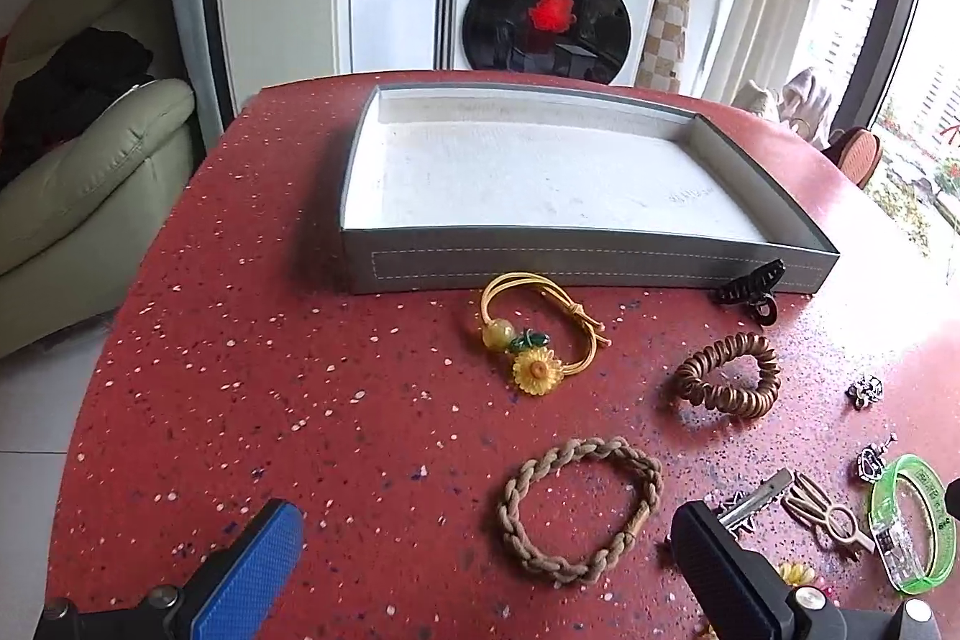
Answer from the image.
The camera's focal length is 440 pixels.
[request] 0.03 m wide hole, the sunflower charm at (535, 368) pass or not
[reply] yes
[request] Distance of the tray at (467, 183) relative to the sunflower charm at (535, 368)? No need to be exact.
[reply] 0.15 m
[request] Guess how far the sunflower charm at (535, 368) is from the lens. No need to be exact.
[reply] 0.17 m
